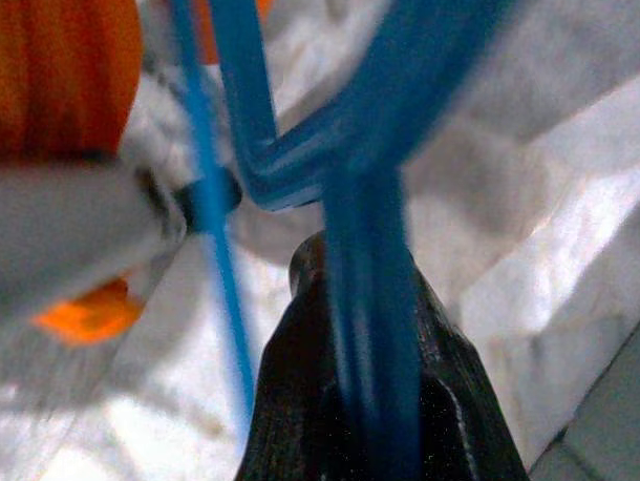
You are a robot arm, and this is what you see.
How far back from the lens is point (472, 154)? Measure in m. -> 0.653
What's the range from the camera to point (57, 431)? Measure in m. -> 0.636
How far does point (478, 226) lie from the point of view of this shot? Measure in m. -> 0.671
